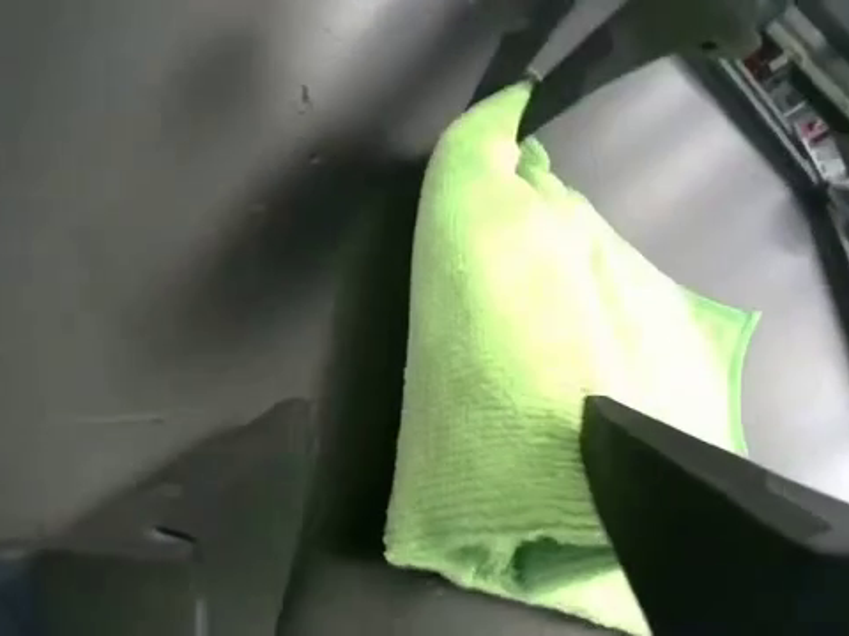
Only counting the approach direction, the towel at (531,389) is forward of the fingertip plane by 0.005m.
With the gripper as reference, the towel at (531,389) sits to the right.
